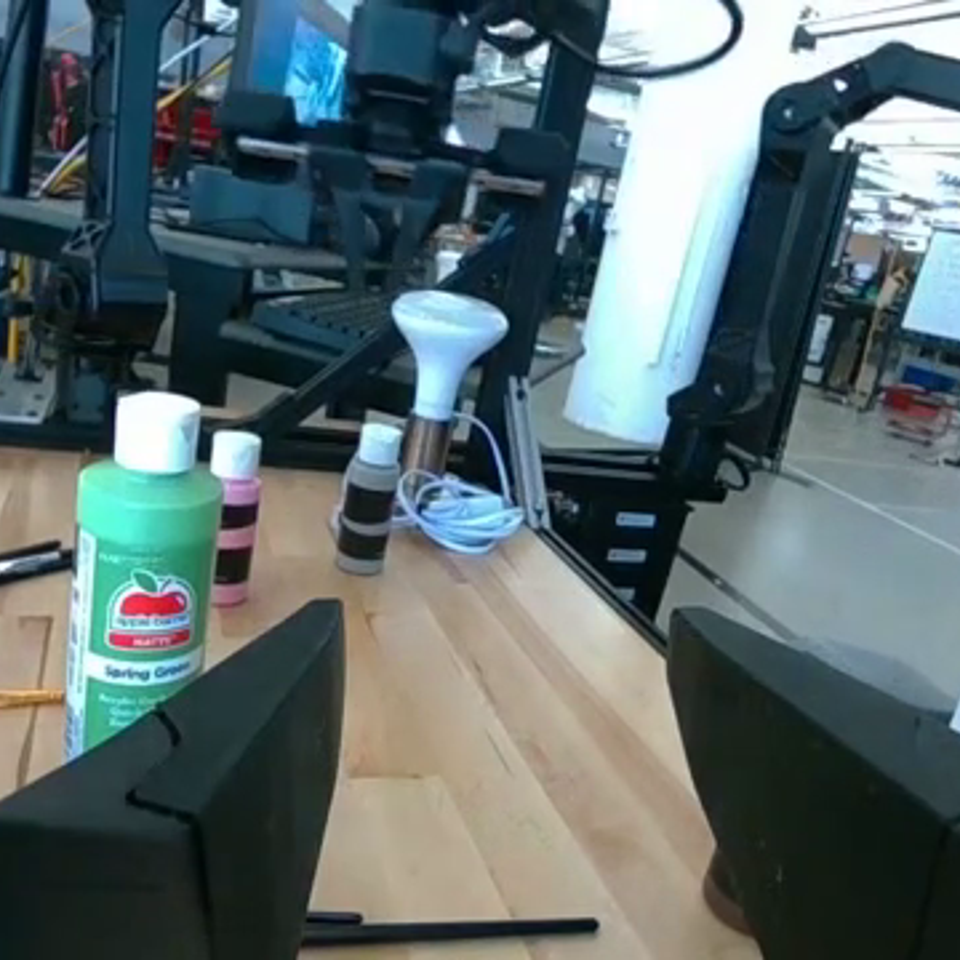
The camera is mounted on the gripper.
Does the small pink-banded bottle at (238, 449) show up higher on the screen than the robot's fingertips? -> Yes
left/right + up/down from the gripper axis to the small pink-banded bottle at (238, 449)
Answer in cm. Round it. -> 12 cm left / 9 cm down
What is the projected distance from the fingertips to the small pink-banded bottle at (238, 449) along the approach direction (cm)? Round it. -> Approximately 38 cm
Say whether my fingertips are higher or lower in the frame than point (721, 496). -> Lower
